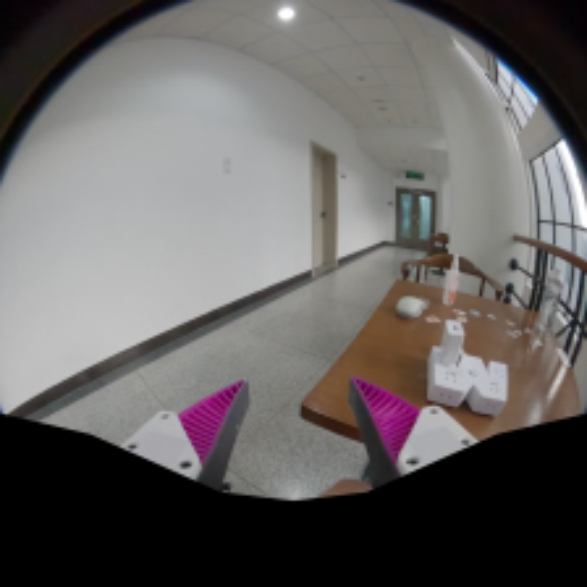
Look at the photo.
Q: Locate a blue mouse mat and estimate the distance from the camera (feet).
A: I'd need a view that shows the blue mouse mat, and this one doesn't.
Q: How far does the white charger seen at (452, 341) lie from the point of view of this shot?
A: Roughly 0.9 ft.
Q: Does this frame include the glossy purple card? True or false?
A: False.
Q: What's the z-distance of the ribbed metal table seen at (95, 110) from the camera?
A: There isn't a ribbed metal table in this view.
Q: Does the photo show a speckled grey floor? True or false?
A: True.
